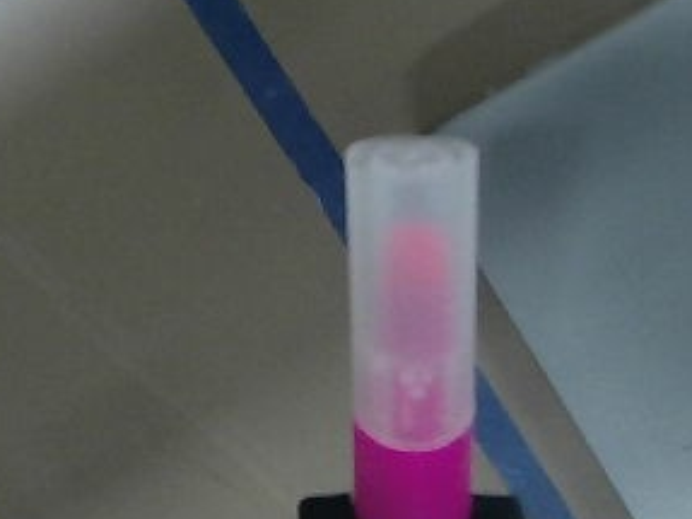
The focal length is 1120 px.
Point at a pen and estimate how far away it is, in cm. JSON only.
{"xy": [408, 182], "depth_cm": 14.1}
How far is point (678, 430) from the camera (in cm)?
25.7
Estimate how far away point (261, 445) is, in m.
0.268
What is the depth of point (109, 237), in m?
0.257
